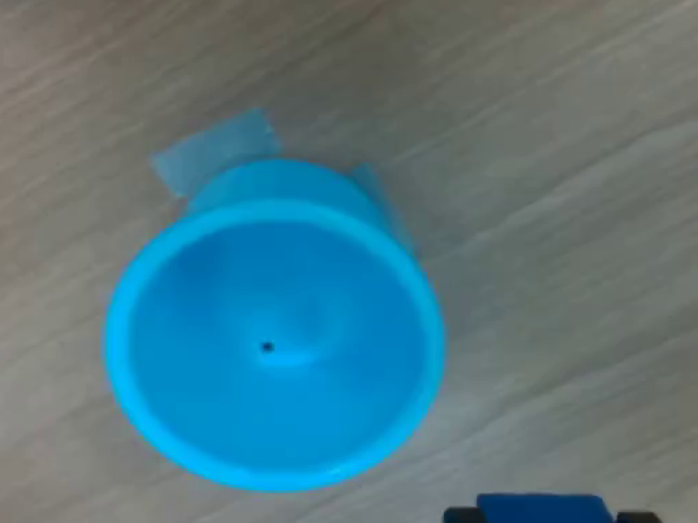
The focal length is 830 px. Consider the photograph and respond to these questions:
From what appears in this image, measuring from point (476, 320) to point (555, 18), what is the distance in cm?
11.8

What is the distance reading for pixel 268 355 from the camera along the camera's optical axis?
0.325 meters

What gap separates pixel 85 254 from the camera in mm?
314

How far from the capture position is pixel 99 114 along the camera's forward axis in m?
0.294

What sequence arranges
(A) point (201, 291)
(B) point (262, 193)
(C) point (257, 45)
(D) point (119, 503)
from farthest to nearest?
(D) point (119, 503)
(A) point (201, 291)
(C) point (257, 45)
(B) point (262, 193)

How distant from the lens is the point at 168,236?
9.19 inches

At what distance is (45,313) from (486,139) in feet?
0.584

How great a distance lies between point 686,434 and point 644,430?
0.063 feet

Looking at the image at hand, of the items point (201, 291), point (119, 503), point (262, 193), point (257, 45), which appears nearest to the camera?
point (262, 193)

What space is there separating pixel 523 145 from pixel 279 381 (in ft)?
0.418

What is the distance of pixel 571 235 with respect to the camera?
319mm

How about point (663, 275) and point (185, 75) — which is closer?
point (185, 75)

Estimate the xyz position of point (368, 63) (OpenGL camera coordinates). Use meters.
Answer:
(0.007, 0.069, -0.291)

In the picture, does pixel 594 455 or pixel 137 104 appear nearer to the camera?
pixel 137 104

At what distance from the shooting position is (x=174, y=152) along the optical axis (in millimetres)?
301

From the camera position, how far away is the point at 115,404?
340 mm

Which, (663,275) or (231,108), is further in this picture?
(663,275)

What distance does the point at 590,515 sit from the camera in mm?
157

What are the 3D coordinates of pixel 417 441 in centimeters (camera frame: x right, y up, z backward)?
(2.9, -7.7, -35.3)

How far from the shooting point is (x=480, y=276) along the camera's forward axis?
0.324 metres

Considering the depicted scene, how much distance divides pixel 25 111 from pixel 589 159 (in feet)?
0.657

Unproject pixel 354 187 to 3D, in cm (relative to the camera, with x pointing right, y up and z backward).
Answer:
(0.2, 2.6, -29.6)

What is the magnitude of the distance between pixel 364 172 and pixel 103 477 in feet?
0.556
